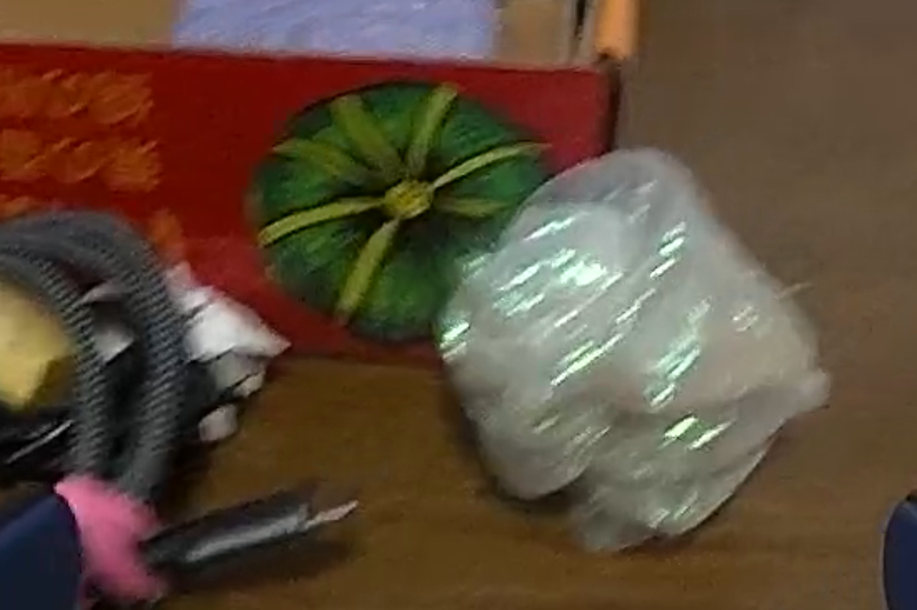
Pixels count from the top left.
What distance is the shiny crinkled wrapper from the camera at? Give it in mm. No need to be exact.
190mm
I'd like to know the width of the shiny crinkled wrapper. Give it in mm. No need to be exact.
57mm
